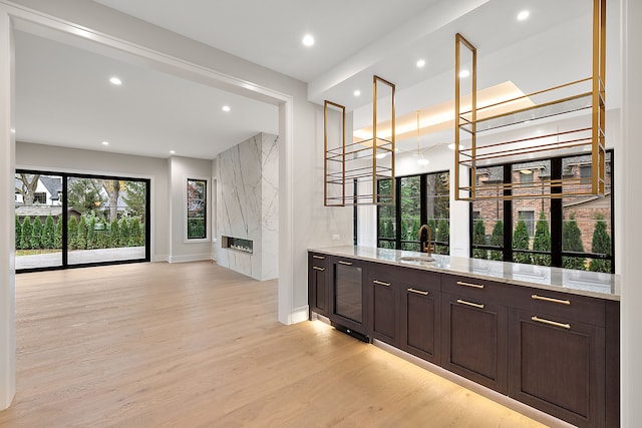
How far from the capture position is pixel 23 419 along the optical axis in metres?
1.91

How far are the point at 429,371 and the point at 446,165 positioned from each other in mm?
4859

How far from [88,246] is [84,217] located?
2.37 feet

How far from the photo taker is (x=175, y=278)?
242 inches

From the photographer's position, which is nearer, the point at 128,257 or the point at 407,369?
the point at 407,369

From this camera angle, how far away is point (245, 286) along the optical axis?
5.51 metres

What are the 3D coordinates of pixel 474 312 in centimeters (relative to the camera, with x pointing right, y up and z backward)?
(108, -69, -212)

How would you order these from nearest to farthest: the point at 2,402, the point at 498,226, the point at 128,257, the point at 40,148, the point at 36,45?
the point at 2,402, the point at 36,45, the point at 498,226, the point at 40,148, the point at 128,257

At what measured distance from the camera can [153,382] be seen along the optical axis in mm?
2352

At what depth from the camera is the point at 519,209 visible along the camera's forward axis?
544 cm

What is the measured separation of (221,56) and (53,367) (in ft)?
10.5

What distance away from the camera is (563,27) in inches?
96.4

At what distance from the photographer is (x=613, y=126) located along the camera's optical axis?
4.25 metres

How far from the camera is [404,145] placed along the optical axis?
6621 mm

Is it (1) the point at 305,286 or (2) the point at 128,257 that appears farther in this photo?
(2) the point at 128,257

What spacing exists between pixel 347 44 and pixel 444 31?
3.04 ft

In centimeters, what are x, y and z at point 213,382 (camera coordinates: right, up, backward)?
(-84, -131, -236)

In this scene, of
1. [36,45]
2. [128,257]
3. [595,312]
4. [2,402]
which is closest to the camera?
[595,312]

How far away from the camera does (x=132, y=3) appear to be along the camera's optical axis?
2.36 m

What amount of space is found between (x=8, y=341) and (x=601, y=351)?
3537 mm

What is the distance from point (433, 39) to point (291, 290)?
2.87 m

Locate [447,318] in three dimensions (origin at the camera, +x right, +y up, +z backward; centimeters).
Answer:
(95, -78, -226)
